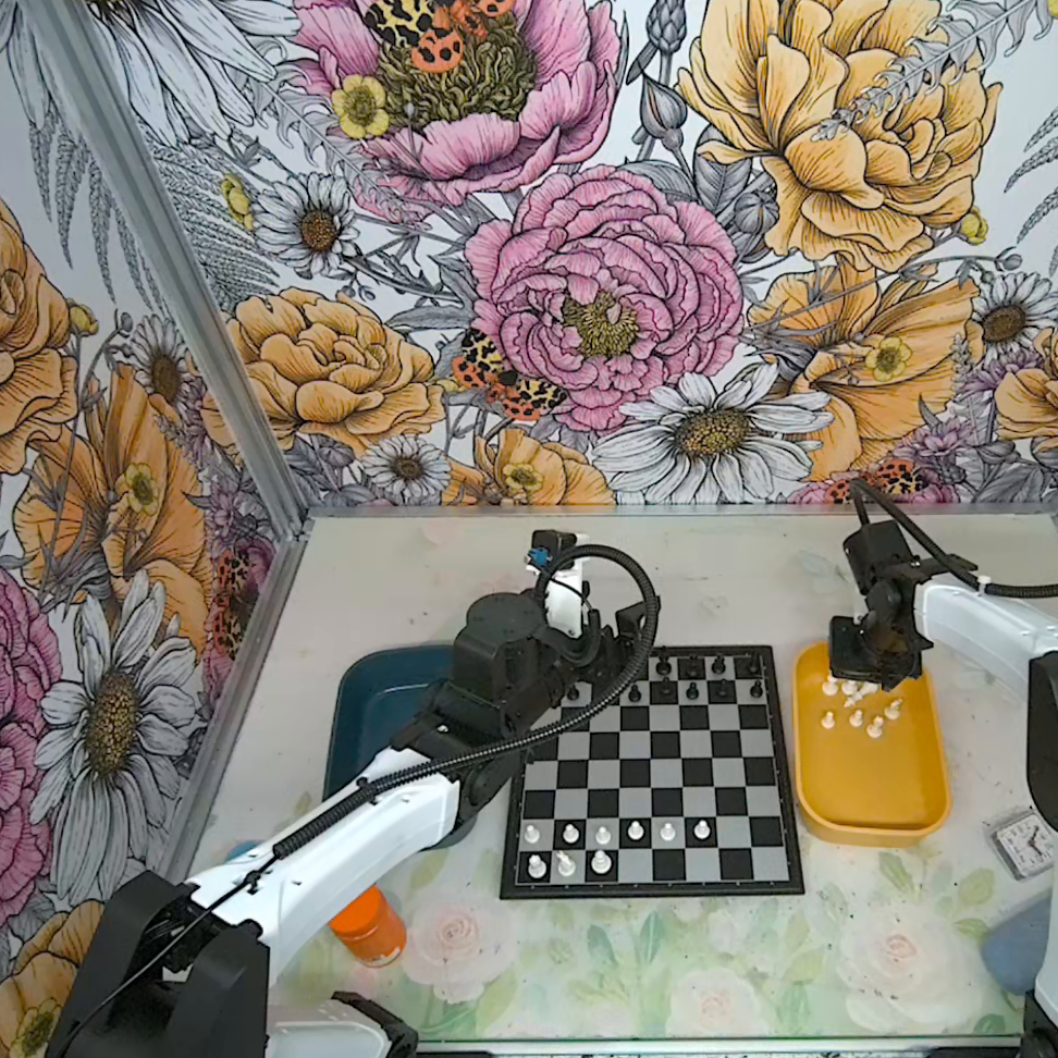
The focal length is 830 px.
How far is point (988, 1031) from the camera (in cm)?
79.4
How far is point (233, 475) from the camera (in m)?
1.119
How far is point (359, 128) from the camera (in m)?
0.864
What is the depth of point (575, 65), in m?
0.825
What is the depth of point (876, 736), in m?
0.990
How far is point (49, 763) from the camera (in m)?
0.778
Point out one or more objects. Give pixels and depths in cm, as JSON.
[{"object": "black and white chessboard", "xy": [681, 788], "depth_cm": 93.4}, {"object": "small white clock", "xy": [1020, 843], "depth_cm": 88.9}, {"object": "teal plastic bin", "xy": [376, 691], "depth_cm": 96.1}, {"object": "orange pill bottle", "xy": [369, 923], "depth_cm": 75.8}]
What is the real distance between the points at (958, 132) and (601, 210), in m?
0.390
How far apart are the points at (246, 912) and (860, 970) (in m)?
0.611
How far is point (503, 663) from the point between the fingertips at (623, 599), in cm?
22.1
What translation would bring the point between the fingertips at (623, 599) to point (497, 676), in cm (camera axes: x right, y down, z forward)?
-8.6, 5.5, -20.2
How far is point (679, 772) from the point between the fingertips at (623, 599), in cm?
24.5
